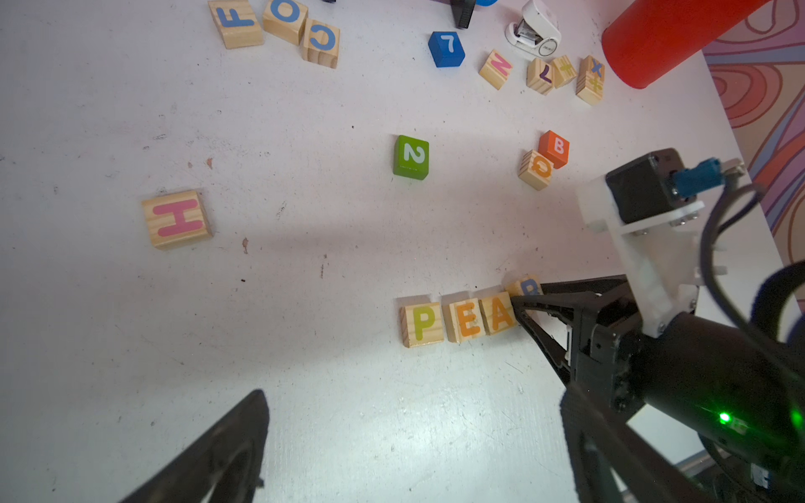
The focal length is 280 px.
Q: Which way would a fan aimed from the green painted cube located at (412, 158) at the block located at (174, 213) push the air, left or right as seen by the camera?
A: left
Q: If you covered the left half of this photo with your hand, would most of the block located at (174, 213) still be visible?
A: no
